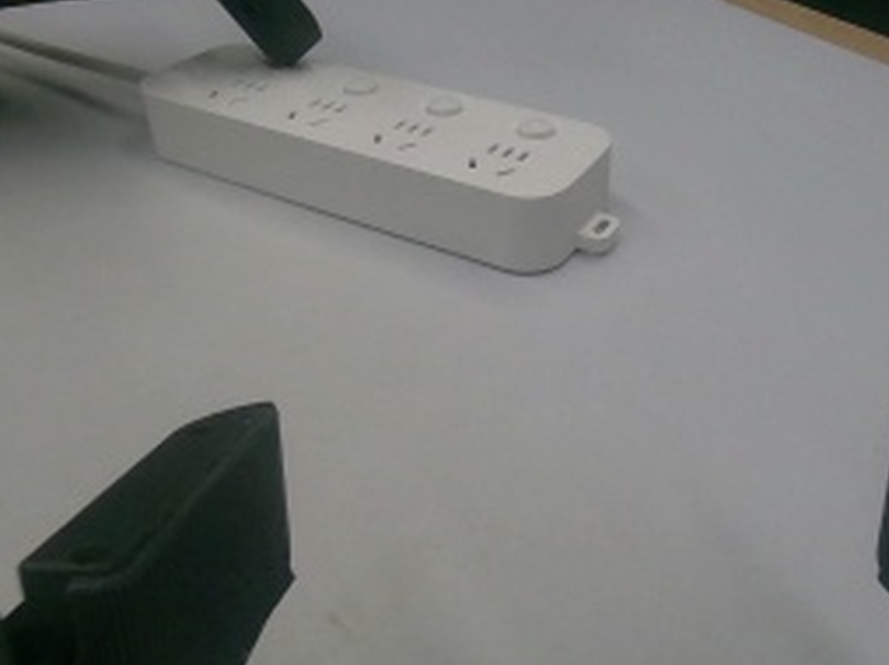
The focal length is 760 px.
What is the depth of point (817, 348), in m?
0.249
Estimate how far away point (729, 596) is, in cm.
18.0
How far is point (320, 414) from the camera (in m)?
0.219
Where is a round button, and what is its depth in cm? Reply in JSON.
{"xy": [533, 127], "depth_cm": 29.0}
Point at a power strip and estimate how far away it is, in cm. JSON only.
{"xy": [467, 173], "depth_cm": 26.6}
